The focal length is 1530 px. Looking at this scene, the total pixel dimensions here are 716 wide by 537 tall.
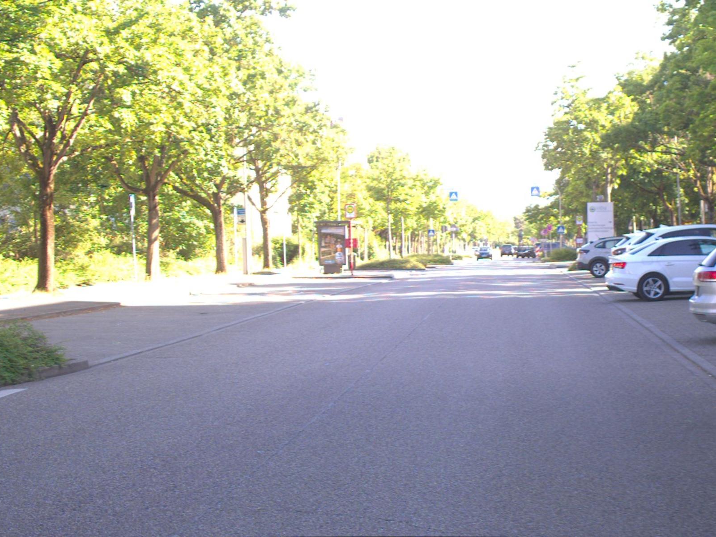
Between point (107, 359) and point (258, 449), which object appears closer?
point (258, 449)

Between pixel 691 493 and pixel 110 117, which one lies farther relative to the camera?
pixel 110 117

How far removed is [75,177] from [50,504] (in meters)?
41.1

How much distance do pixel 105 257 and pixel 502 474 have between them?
158ft

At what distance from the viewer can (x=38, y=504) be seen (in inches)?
359

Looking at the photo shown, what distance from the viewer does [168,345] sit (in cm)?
2317

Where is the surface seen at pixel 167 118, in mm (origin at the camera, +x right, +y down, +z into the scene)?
(-5252, -4117, 42377)

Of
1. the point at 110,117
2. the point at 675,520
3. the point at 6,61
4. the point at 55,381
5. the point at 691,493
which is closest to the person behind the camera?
the point at 675,520

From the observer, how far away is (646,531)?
317 inches

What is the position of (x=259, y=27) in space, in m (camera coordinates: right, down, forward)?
(-3.38, -8.24, 52.86)

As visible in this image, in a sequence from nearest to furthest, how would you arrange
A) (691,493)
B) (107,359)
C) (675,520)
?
(675,520) → (691,493) → (107,359)

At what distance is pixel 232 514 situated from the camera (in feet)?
28.3

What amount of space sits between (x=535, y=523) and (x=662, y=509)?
88cm

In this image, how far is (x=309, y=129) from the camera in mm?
52743

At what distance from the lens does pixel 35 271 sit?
46.0 metres

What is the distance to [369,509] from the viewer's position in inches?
346

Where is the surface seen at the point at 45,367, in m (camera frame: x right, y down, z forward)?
(-3.63, 1.14, 17.89)

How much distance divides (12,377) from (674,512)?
403 inches

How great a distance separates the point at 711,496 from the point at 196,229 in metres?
68.8

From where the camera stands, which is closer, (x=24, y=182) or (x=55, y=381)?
(x=55, y=381)

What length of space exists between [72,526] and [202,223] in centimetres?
6523

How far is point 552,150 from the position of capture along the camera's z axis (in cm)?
7816

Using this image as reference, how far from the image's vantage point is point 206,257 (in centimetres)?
7536
